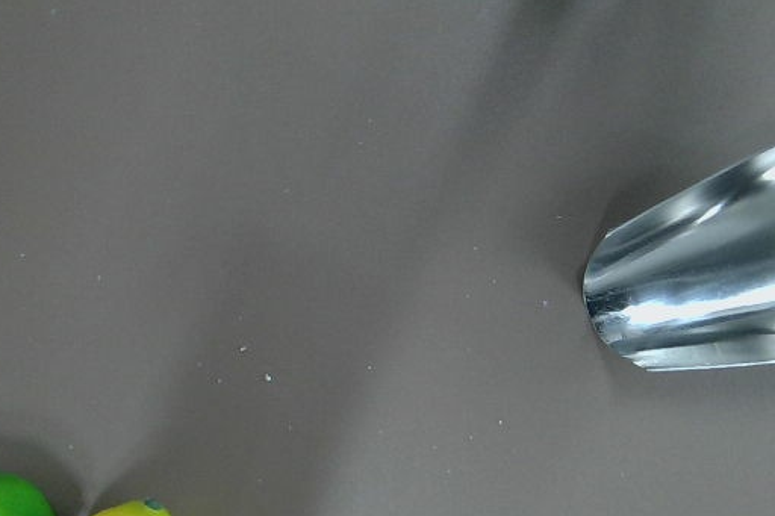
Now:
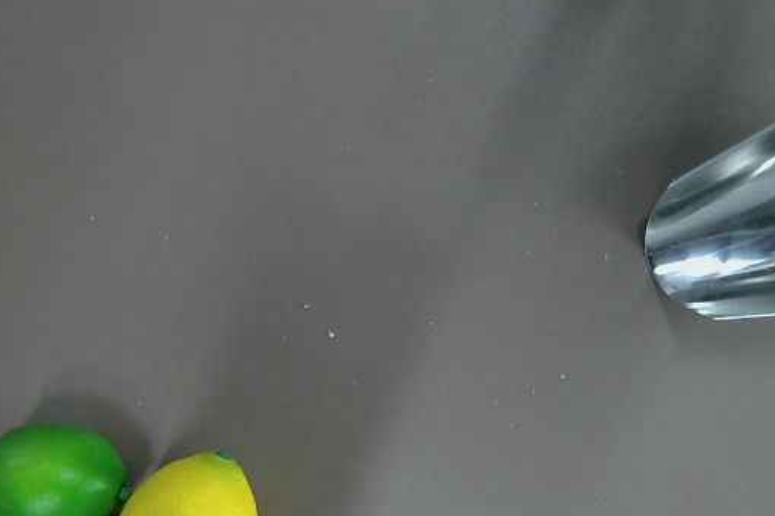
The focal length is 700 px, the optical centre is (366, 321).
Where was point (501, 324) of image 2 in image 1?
[440, 370]
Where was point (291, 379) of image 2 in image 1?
[226, 423]
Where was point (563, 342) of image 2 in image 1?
[502, 389]
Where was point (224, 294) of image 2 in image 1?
[158, 336]
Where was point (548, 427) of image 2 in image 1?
[486, 475]
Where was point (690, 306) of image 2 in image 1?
[628, 356]
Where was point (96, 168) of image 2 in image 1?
[26, 205]
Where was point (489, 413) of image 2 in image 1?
[427, 460]
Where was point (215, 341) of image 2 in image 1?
[149, 384]
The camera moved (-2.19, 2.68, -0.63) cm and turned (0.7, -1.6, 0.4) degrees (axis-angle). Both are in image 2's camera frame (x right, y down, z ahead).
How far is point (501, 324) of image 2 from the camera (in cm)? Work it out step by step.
Same point in image 1: (440, 370)
Lens distortion: small
With the camera's turn undone = (440, 370) rotated by (-0.7, 1.6, -0.4) degrees = (460, 378)
Disparity in y = 378 - 324 = 54 px
Pixels from centre = 378 - 321 = 57 px
Depth = (focal length × move down - pixels from centre × move ahead) / disparity = (700 × 2.68 - 57 × (-0.63)) / 54 = (1876 - (-35.91)) / 54 = 1911.91 / 54 = 35.4 cm
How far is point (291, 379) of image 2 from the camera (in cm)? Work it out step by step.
Same point in image 1: (226, 423)
Lens distortion: small
With the camera's turn undone = (226, 423) rotated by (-0.7, 1.6, -0.4) degrees = (247, 432)
Disparity in y = 432 - 379 = 53 px
Pixels from centre = 432 - 321 = 111 px
Depth = (focal length × move down - pixels from centre × move ahead) / disparity = (700 × 2.68 - 111 × (-0.63)) / 53 = (1876 - (-69.93)) / 53 = 1945.93 / 53 = 36.7 cm
